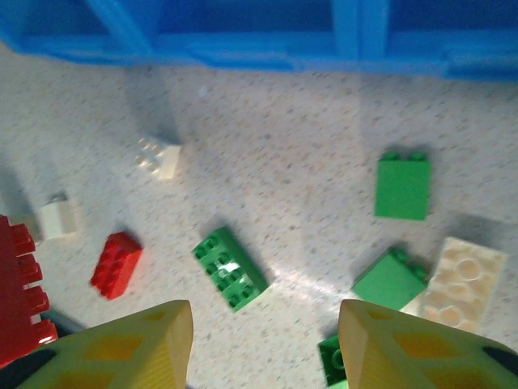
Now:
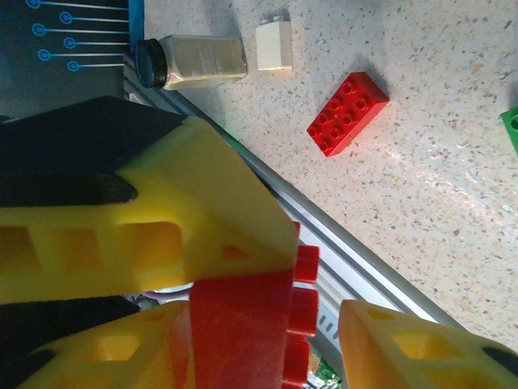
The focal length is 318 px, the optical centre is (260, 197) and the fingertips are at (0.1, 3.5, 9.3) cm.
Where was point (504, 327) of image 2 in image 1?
out of view
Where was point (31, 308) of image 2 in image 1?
out of view
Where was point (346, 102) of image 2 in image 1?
[110, 256]
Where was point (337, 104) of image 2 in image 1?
[104, 258]
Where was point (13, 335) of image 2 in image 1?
out of view
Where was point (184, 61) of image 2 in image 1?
out of view
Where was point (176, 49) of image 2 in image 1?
out of view
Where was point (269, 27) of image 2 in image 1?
[49, 206]
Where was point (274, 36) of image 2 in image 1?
[55, 213]
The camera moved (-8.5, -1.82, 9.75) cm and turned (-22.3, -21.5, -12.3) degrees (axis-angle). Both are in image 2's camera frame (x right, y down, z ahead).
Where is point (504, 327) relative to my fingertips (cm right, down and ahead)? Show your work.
Same point in image 1: out of view, so can't triangulate
Estimated depth ≈ 22.0 cm
Right of the camera ≈ 17.1 cm
Down from the camera ≈ 9.1 cm
From the fingertips = (right, down, depth) − fingertips = (17.1, 9.1, 22.0) − (0.1, 3.5, 9.3) = (17.0, 5.6, 12.7) cm
Is that point where the fingertips would close? no
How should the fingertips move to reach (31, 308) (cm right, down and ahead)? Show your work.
Same point in image 1: out of view, so can't triangulate
Estimated depth ≈ 10.8 cm
Right of the camera = (x − centre x) × depth / focal length = (31 − 260) × 10.8 / 318 = -7.8 cm
Down from the camera = (y − centre y) × depth / focal length = (308 − 197) × 10.8 / 318 = 3.8 cm
From the fingertips = (right, down, depth) − fingertips = (-7.8, 3.8, 10.8) − (0.1, 3.5, 9.3) = (-7.9, 0.3, 1.5) cm
Is that point where the fingertips would close? no
